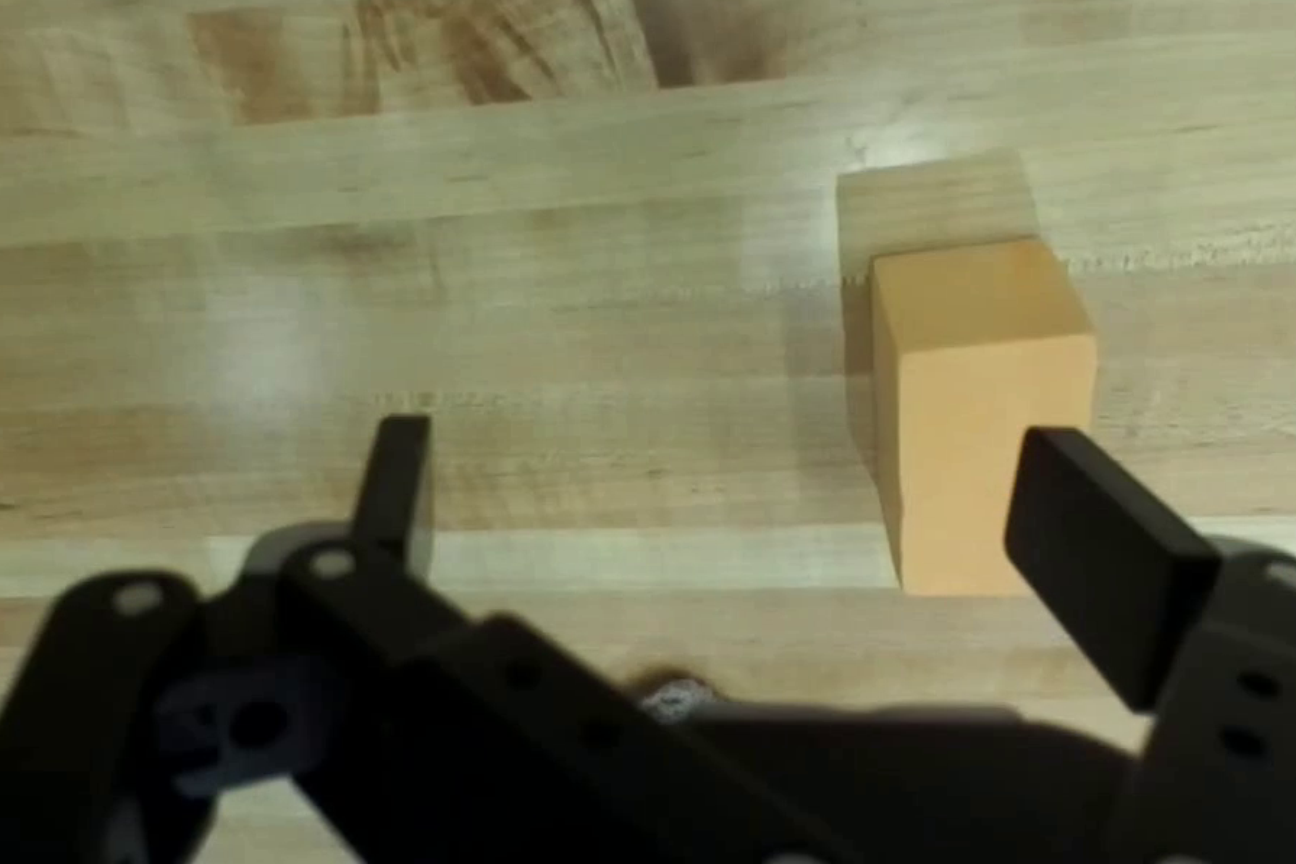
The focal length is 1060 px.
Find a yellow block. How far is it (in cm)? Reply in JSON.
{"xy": [983, 337], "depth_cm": 20.5}
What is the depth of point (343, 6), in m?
0.219
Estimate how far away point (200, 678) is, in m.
0.104
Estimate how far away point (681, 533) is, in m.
0.297
